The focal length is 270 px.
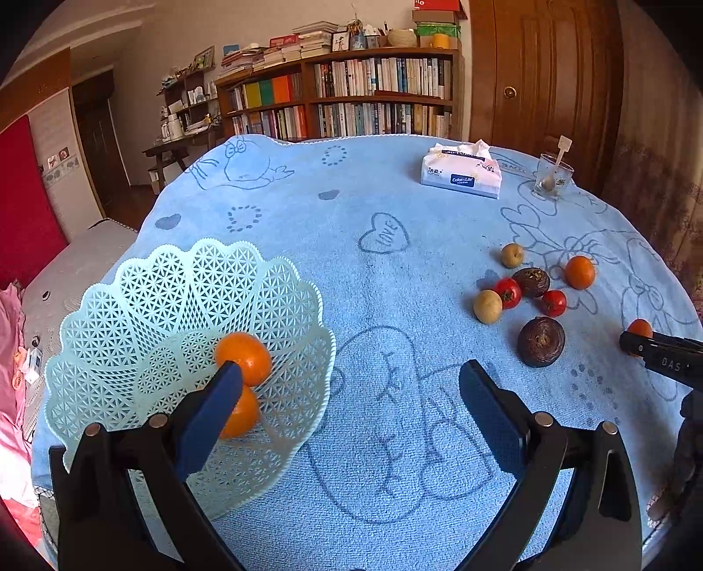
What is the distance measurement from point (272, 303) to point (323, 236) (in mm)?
125

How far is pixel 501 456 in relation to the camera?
0.065 metres

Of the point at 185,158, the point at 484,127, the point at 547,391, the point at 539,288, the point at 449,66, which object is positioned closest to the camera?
the point at 547,391

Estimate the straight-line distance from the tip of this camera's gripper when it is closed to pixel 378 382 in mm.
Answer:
57

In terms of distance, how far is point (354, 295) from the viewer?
236mm

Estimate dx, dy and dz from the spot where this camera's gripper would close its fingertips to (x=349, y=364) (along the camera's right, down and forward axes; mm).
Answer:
(1, 20, 56)

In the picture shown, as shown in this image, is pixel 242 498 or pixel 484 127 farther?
pixel 484 127

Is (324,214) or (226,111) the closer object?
(324,214)

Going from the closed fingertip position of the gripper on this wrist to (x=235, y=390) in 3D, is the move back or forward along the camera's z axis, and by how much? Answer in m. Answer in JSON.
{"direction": "back", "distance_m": 0.031}

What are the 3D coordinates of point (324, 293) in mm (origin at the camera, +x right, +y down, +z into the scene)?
(-21, 4, 239)

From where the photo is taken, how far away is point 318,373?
14.3 cm

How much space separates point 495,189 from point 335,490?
1.381 ft

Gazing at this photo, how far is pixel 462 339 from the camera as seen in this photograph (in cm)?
19.7

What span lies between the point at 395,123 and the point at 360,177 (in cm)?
105.1

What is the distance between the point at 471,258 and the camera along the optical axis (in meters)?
0.267

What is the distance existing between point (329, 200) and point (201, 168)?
21.5 cm

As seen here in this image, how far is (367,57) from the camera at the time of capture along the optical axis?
1000 mm

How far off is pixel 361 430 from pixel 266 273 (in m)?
0.136

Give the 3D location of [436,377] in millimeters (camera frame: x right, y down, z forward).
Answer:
(62, 63, 177)

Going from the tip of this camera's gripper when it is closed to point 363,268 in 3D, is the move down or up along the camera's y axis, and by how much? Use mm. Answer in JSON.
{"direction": "up", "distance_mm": 54}

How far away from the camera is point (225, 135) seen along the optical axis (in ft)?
5.440

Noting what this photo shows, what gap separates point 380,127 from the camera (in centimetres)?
124.6

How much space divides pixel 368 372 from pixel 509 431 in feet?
0.403

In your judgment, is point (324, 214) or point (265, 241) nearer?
point (265, 241)

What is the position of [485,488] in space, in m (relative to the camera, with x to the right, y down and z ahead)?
(0.081, 0.119, 0.113)

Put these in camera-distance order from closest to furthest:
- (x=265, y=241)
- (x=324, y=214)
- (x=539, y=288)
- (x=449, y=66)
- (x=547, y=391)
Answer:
(x=547, y=391)
(x=539, y=288)
(x=265, y=241)
(x=324, y=214)
(x=449, y=66)

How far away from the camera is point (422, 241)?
29.0 cm
